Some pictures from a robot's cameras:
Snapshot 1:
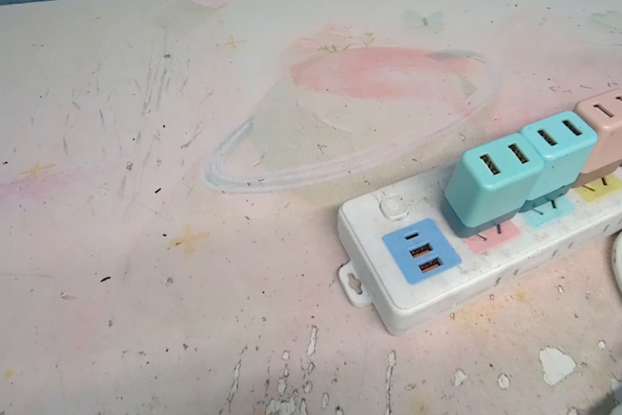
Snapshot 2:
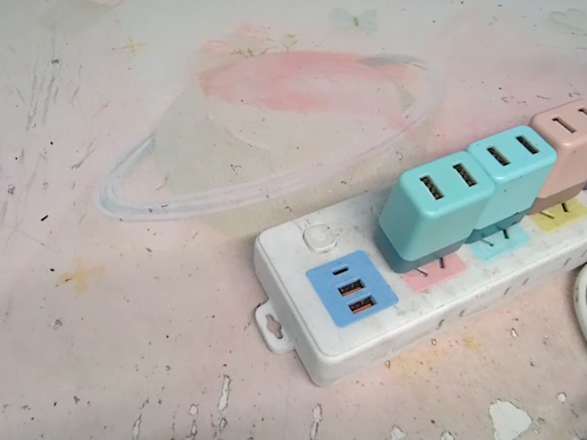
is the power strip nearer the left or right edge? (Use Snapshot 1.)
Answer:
right
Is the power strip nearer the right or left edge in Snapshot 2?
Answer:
right
